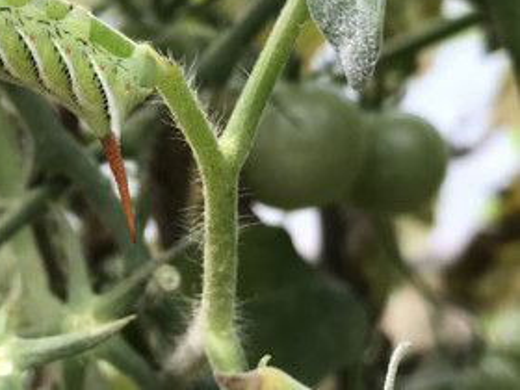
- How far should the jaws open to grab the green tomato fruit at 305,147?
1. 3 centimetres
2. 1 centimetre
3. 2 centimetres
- 1
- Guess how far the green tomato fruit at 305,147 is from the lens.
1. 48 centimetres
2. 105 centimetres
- 1
